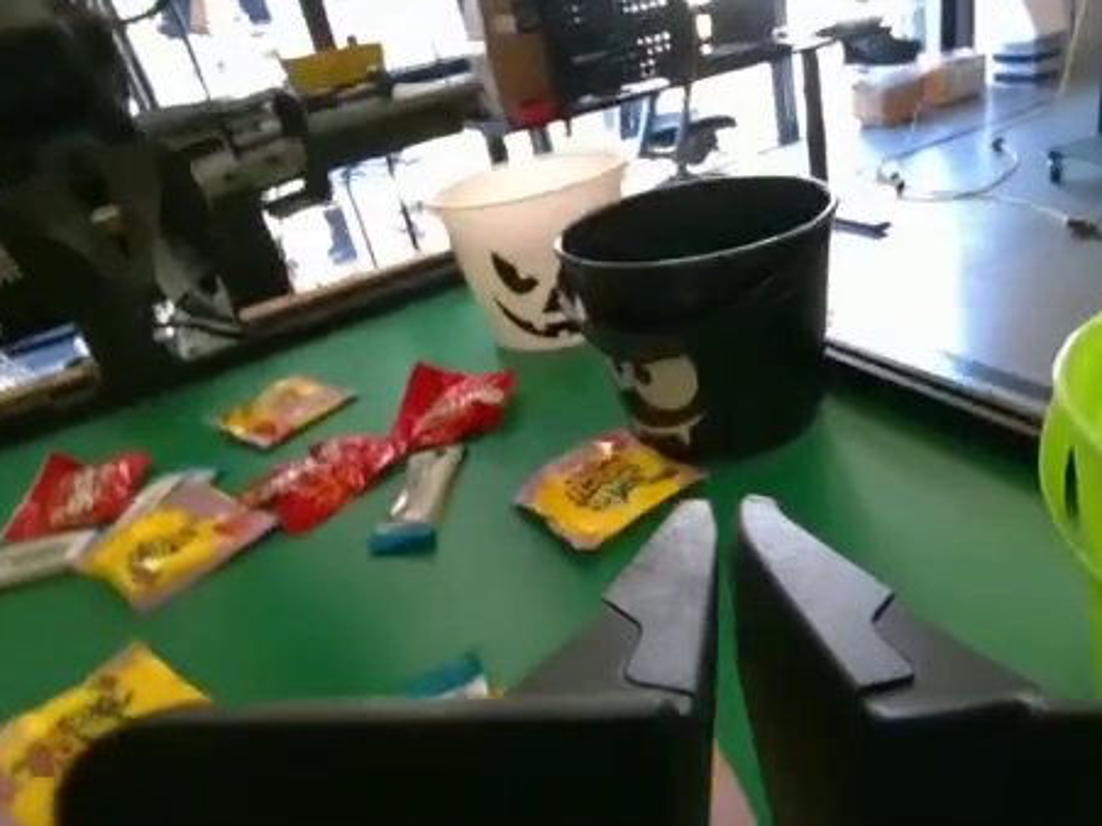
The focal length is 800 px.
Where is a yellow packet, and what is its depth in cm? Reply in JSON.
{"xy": [609, 480], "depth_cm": 40.3}
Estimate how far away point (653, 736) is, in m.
0.035
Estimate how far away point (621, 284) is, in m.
0.364
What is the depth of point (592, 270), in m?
0.371
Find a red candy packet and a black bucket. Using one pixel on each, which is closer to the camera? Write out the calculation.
Red candy packet: at (79, 494), depth ≈ 49.6 cm
Black bucket: at (697, 262), depth ≈ 35.0 cm
Depths: 35.0 < 49.6
Answer: black bucket
